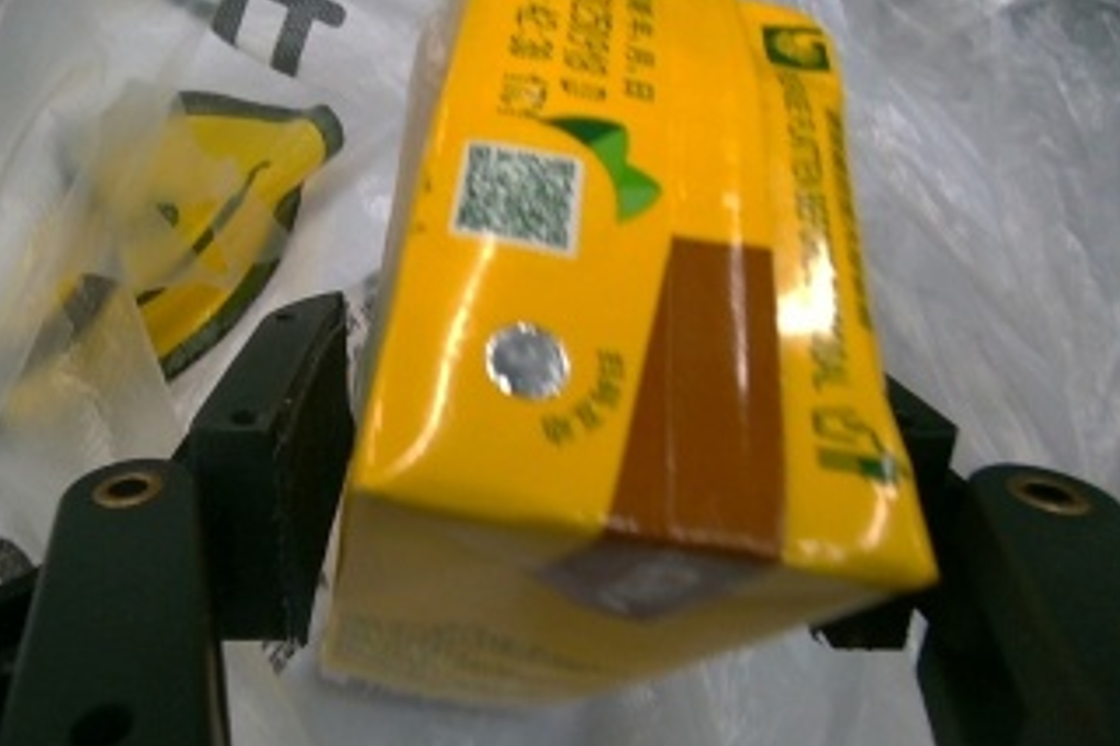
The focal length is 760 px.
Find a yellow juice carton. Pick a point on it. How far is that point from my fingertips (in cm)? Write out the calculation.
Where the fingertips would meet: at (522, 356), depth ≈ 11.2 cm
Yellow juice carton: at (631, 499), depth ≈ 4.9 cm
Forward = object depth - fingertip depth = 4.9 - 11.2 = -6.3 cm
Right of the fingertips ≈ 0.2 cm
Down from the fingertips ≈ 0.8 cm
Straight-line distance = √(forward² + right² + down²) = √((-6.3)² + 0.2² + 0.8²) = 6.4 cm
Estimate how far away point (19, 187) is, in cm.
12.5
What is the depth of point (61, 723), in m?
0.047
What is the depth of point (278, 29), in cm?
17.7
